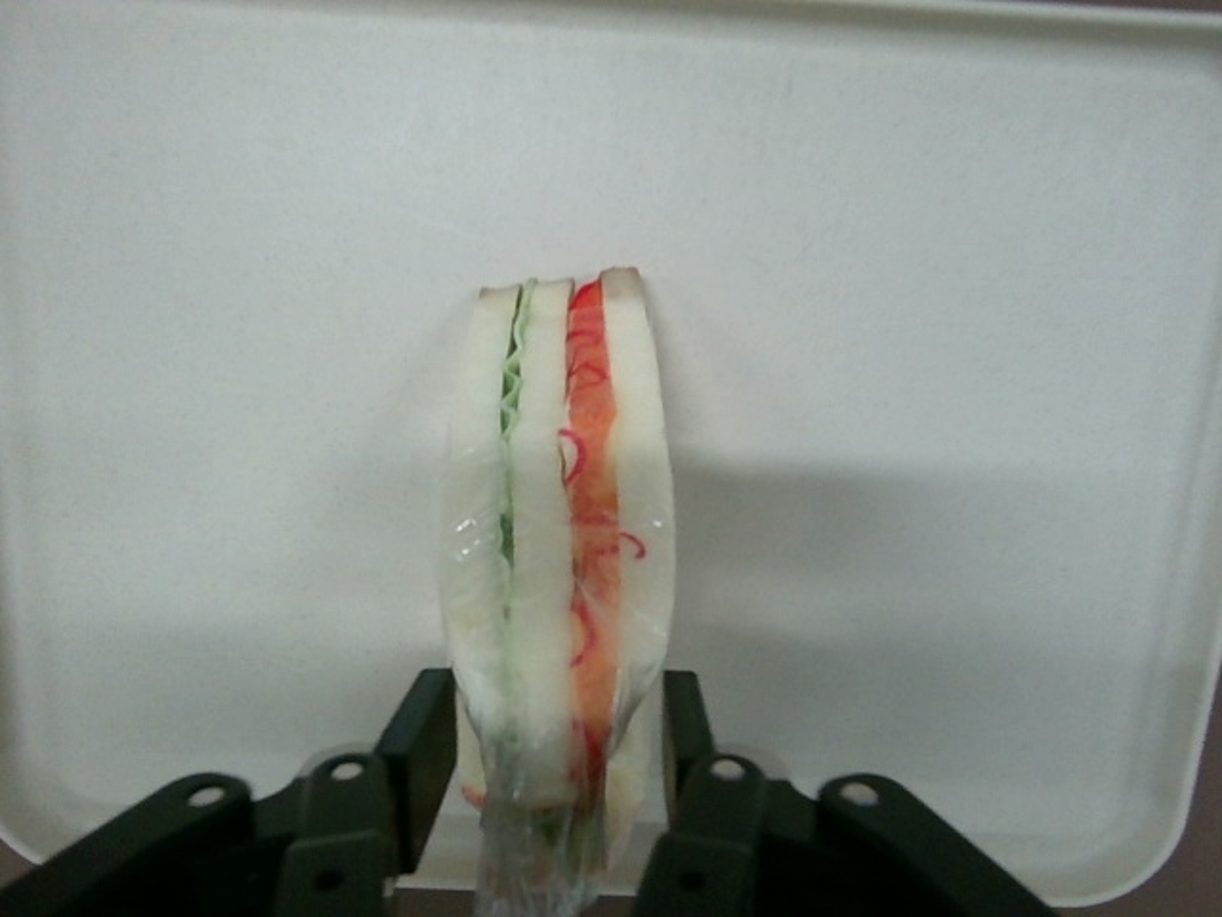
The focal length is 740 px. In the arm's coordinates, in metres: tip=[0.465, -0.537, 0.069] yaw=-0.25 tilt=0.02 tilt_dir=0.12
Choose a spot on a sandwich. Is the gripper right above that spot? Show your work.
Sandwich: at (558, 572)
Spot straight below the gripper: (561, 705)
Offset right in the image: about 0.001 m
Offset up in the image: about 0.033 m
Image right, in the arm's axes = (cos(yaw), sin(yaw)) = (cos(-0.25), sin(-0.25)) = (0.969, -0.247)
Image up, in the arm's axes = (-sin(yaw), cos(yaw)) = (0.247, 0.969)
Move = offset right * image right + offset up * image up = 0.001 * (0.969, -0.247) + 0.033 * (0.247, 0.969) = (0.009, 0.032) m
Goal = tip + move = (0.465, -0.537) + (0.009, 0.032) = (0.474, -0.505) m
Distance to move = sqrt(0.009^2 + 0.032^2) = 0.033 m
Lined up (within 0.02 m)? 0.033 >= 0.02, so no
